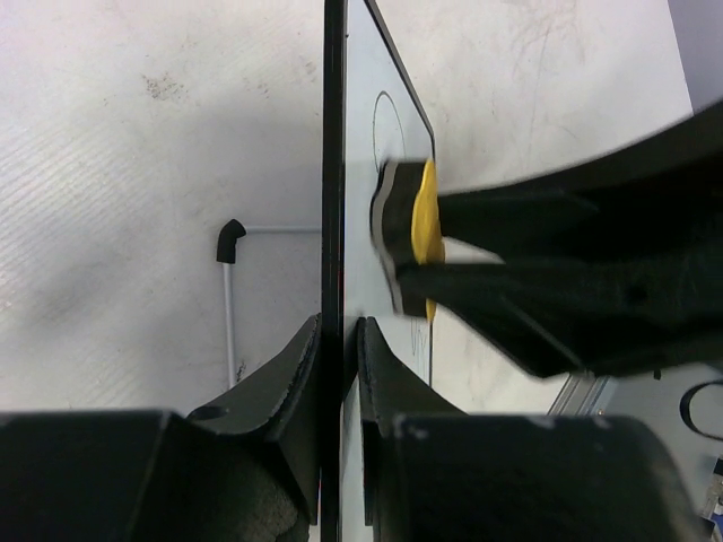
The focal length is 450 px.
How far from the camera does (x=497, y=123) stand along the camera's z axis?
38.8cm

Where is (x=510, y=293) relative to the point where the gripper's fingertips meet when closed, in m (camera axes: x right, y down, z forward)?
(0.062, -0.011, 0.017)

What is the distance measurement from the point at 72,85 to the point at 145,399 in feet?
0.529

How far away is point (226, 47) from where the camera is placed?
0.251 m

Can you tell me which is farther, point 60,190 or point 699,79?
point 699,79

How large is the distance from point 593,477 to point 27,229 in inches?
9.64

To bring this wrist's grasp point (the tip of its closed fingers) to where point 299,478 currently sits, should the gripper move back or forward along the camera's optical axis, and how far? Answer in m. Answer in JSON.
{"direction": "back", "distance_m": 0.064}

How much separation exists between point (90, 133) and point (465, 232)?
18.7 cm

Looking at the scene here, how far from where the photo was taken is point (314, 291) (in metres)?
0.293

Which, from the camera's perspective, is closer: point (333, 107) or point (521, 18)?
point (333, 107)

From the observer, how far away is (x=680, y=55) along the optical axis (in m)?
0.601

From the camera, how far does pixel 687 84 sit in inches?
24.33

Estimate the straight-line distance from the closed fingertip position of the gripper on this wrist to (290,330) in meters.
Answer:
0.142

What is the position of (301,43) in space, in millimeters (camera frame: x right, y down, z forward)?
(-36, -146, 277)

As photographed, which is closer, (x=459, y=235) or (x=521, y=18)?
(x=459, y=235)

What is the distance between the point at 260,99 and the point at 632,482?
273 mm

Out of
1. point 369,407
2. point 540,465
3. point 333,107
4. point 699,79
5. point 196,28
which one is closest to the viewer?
point 540,465

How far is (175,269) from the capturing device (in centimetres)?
24.2

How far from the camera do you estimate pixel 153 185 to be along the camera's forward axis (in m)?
0.233

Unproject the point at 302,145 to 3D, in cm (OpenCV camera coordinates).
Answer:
(-3.6, -8.3, 28.1)

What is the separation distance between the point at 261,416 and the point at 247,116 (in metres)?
0.226

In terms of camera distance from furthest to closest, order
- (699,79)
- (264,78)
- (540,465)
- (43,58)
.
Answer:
(699,79)
(264,78)
(43,58)
(540,465)

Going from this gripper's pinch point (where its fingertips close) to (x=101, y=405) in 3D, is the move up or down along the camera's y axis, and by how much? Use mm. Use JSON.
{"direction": "down", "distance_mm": 49}

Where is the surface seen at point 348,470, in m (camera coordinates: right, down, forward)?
(-0.003, 0.057, 0.129)

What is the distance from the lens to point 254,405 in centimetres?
7.8

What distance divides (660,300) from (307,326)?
0.111 metres

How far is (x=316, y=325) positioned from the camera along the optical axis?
0.133 meters
